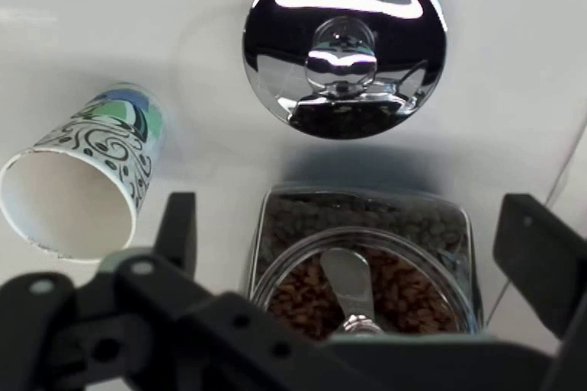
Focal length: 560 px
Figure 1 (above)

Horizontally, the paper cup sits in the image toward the left.
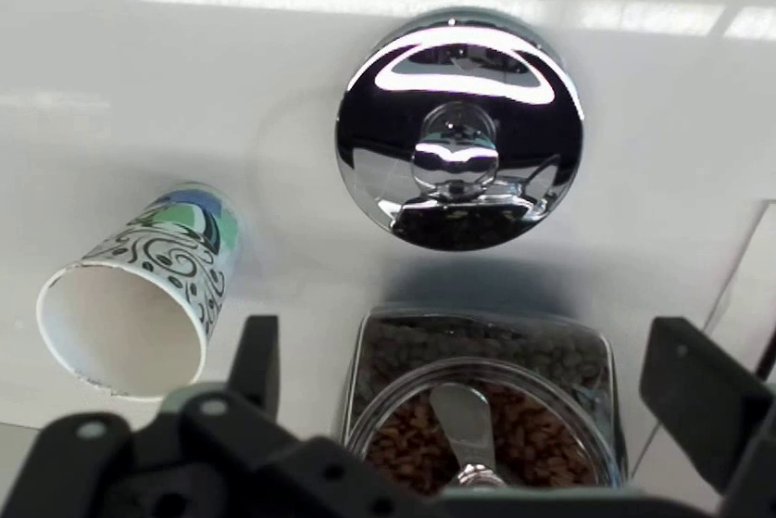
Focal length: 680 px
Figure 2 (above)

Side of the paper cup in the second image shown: left.
